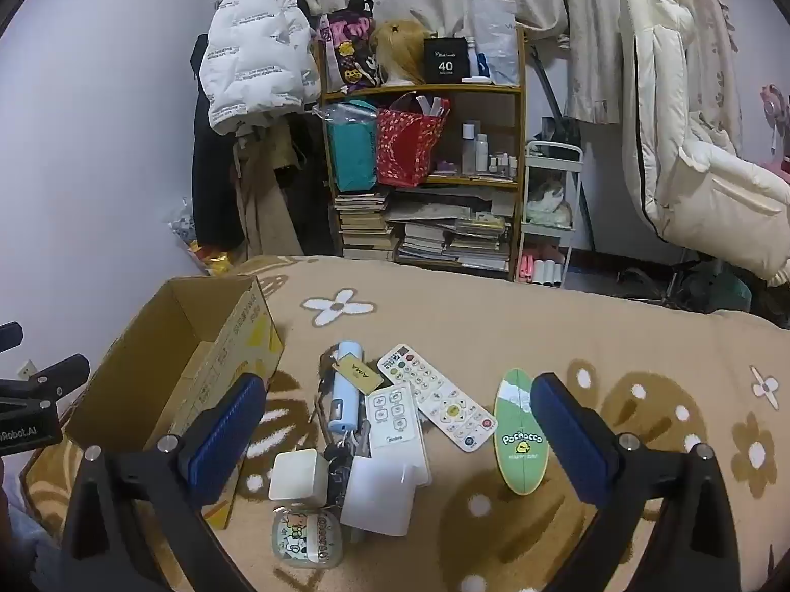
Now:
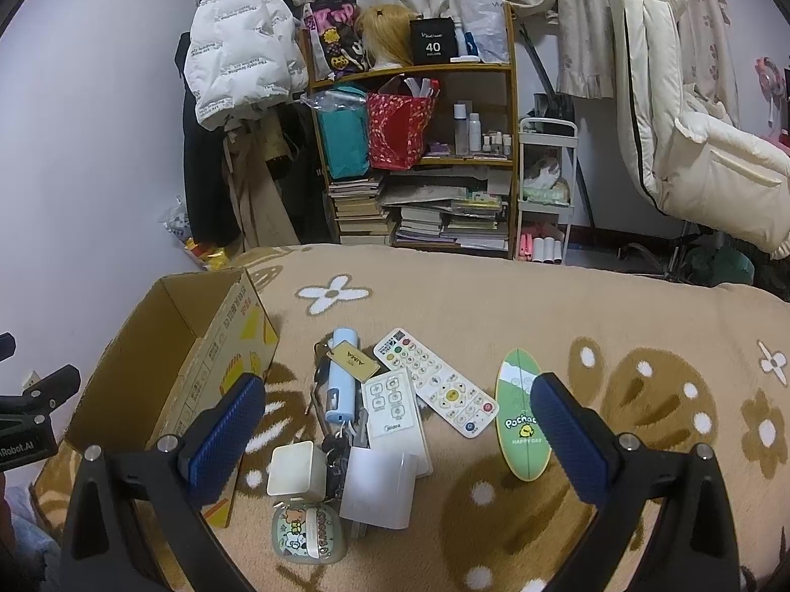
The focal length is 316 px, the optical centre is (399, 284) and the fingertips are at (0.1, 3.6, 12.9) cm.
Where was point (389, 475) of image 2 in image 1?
[390, 484]
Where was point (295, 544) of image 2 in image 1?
[295, 548]
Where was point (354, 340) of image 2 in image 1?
[359, 353]
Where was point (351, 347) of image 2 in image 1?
[356, 360]
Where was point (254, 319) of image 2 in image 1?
[261, 327]
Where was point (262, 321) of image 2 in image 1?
[269, 329]
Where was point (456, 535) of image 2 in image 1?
[452, 544]
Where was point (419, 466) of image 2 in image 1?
[419, 477]
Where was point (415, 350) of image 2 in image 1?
[418, 366]
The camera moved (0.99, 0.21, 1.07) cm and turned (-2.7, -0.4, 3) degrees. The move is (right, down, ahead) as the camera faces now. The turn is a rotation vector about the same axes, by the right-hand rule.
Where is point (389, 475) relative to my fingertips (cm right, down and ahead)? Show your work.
In image 1: (390, 484)
Lens distortion: too large to triangulate
Depth by eye: about 19.9 cm
Right of the camera: about -0.7 cm
Down from the camera: about 13.9 cm
Offset = (right, down, depth) - fingertips = (-0.7, 13.9, 19.9) - (0.1, 3.6, 12.9) = (-0.8, 10.3, 7.0) cm
Between the fingers? no
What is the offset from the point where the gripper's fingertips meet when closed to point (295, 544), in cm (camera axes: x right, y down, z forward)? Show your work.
In image 1: (295, 548)
Lens distortion: too large to triangulate
Depth by eye: about 16.2 cm
Right of the camera: about -7.6 cm
Down from the camera: about 19.1 cm
Offset = (right, down, depth) - fingertips = (-7.6, 19.1, 16.2) - (0.1, 3.6, 12.9) = (-7.7, 15.5, 3.3) cm
Between the fingers? no
